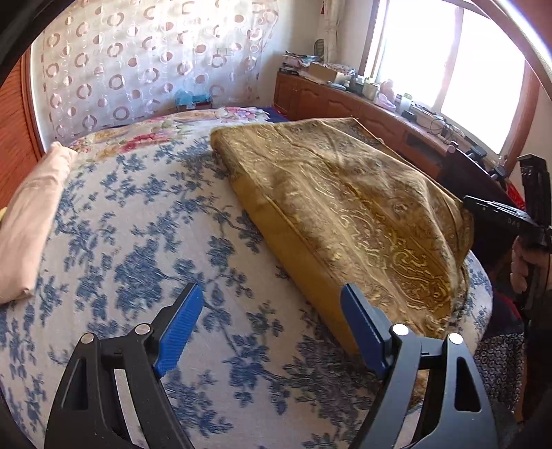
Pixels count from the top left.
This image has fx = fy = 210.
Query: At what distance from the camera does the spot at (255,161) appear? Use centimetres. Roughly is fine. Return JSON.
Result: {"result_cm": 24}
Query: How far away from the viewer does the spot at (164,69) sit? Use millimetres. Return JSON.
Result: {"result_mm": 1246}
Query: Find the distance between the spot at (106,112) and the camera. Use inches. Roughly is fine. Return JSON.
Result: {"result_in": 47}
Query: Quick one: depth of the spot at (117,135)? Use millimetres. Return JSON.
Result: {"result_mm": 864}
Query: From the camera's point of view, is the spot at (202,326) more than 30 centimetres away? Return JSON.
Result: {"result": false}
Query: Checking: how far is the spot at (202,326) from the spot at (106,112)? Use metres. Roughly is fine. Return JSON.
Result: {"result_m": 2.05}
